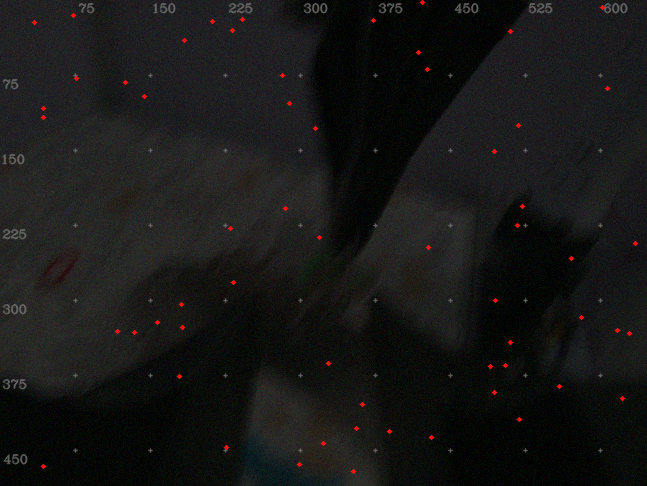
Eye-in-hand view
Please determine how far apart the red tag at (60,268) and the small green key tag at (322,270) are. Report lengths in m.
0.437 m
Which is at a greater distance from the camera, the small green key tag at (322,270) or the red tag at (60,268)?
The red tag
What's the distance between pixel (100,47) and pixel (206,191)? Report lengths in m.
0.406 m
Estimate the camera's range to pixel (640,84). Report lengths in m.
0.339 m
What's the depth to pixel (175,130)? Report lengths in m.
0.803 m
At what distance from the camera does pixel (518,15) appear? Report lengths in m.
0.119 m
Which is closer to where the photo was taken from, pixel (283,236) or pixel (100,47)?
Pixel (283,236)
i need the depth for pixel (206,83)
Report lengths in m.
0.810 m
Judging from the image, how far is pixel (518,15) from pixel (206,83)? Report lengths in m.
0.777 m
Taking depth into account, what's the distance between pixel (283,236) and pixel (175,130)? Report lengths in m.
0.362 m
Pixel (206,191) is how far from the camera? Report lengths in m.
0.653 m
